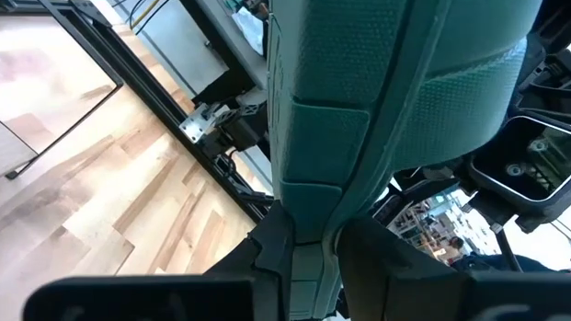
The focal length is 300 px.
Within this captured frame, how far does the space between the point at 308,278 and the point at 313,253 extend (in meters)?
0.01

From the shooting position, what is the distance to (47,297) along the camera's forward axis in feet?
0.12

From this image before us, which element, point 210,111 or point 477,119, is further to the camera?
point 210,111

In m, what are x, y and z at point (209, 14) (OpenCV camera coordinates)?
(-0.255, -0.488, 0.991)

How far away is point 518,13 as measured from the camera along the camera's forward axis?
6.1cm

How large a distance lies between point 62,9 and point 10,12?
110 mm

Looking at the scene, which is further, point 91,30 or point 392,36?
point 91,30

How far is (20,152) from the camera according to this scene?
0.32 meters

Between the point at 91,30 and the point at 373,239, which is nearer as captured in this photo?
the point at 373,239

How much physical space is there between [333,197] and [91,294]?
63 mm

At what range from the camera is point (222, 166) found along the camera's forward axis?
2.636ft

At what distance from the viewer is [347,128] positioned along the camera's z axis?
0.07m

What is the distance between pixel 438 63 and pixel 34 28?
696 mm

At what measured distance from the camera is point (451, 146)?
79mm

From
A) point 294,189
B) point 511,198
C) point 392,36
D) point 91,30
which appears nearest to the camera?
point 392,36

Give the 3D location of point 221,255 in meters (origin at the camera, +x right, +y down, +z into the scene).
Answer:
(-0.135, 0.199, 0.623)

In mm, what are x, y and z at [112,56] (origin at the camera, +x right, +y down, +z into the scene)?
(-377, -226, 645)

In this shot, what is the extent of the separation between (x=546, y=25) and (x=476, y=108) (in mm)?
153

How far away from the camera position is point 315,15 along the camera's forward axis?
0.199 ft

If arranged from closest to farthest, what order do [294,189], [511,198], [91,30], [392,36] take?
1. [392,36]
2. [294,189]
3. [511,198]
4. [91,30]

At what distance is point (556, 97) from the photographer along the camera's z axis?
211mm

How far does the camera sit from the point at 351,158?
0.08 meters
